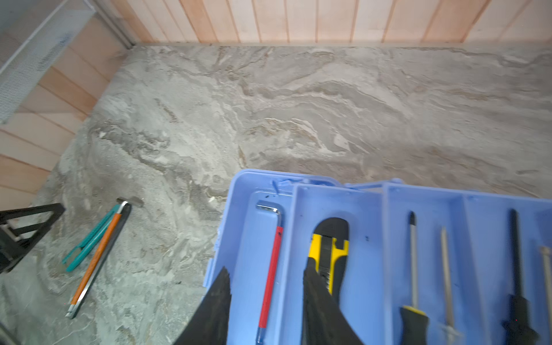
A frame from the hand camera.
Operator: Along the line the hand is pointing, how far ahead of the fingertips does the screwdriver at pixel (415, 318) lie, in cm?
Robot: It's 1.8 centimeters.
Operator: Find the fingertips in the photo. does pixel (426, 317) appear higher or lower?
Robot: In the photo, pixel (426, 317) appears lower than the fingertips.
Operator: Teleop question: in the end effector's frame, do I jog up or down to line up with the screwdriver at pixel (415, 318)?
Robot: Move down.
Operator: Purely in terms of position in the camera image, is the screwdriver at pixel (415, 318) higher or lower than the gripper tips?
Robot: The screwdriver at pixel (415, 318) is lower in the camera image.
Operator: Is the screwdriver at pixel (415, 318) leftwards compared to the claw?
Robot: nope
